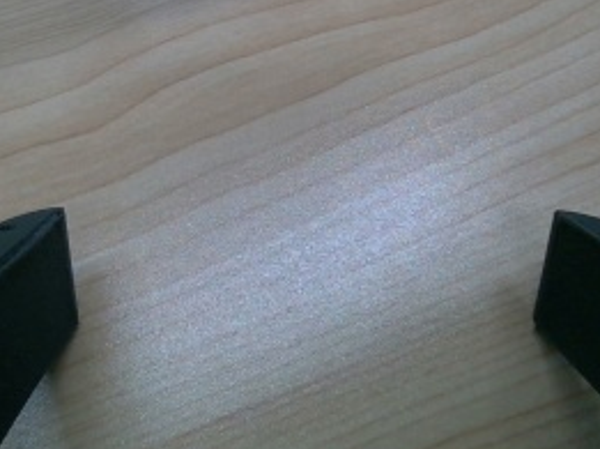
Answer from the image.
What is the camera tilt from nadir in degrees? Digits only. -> 23
